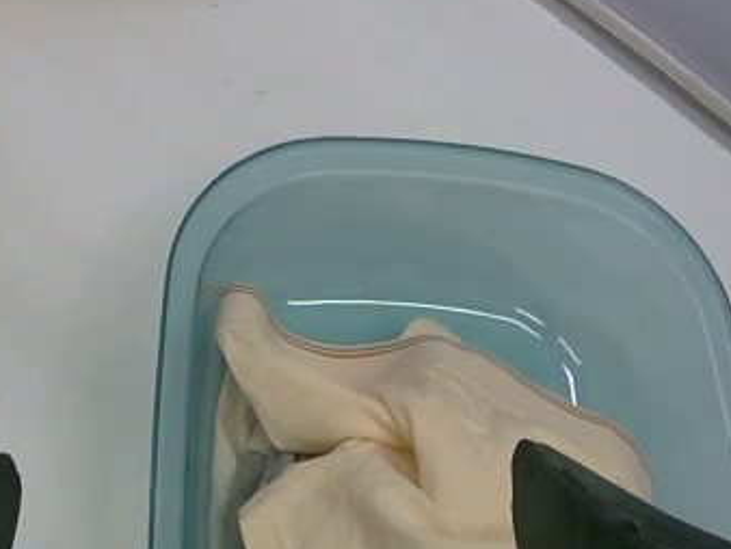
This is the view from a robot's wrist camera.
Input: What distance is the surface at column 9, row 396 from the camera at, in centimetres? Roughly is fine. Answer in JSON.
Output: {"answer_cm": 35}
Input: What distance is the surface at column 539, row 534 from the camera at, in centimetres? Roughly is fine. Answer in JSON.
Output: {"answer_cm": 13}
Input: What distance is the surface at column 236, row 327 from the camera at, in centimetres? Roughly is fine. Answer in JSON.
Output: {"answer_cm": 35}
Input: What distance is the surface at column 254, row 422 from the camera at, in centimetres? Roughly is fine. Answer in JSON.
Output: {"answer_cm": 37}
